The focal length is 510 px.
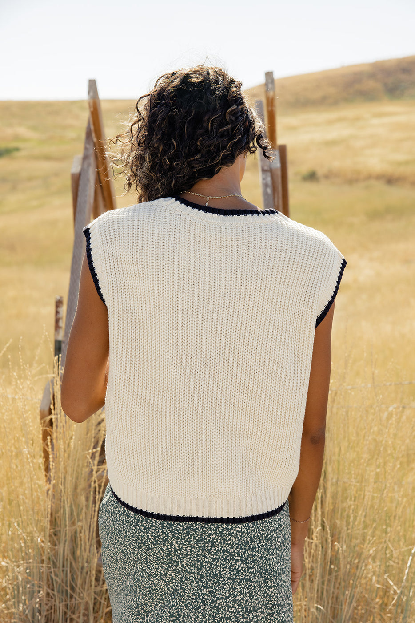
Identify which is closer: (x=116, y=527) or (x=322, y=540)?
(x=116, y=527)

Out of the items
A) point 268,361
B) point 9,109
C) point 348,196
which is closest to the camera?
point 268,361

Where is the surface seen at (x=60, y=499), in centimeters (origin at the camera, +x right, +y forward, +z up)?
(-62, 213, -79)

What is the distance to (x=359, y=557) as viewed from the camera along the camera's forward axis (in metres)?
2.12

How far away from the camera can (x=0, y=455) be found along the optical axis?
219 centimetres

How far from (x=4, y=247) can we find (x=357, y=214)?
14.1 metres

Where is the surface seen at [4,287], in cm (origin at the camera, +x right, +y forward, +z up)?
(-577, 1439, 69)

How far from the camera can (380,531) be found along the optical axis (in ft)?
7.48

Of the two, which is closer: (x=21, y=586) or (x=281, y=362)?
(x=281, y=362)

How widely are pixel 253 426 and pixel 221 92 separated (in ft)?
2.22

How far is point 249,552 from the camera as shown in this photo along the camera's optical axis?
1.05 m

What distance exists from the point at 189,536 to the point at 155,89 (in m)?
0.93

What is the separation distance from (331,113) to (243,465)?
44002mm

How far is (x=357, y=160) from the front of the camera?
90.4 ft

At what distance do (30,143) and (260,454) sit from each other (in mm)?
38483

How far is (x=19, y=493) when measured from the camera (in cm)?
214

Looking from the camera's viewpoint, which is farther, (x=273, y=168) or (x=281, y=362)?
(x=273, y=168)

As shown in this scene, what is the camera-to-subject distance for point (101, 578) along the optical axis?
86.5 inches

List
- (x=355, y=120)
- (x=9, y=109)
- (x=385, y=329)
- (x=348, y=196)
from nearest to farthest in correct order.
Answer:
(x=385, y=329) → (x=348, y=196) → (x=355, y=120) → (x=9, y=109)

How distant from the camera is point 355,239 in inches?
726

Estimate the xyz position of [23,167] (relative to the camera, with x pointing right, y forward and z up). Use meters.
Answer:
(-11.04, 30.39, 8.62)

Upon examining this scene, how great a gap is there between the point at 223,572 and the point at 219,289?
0.58 metres

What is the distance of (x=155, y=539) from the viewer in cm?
105
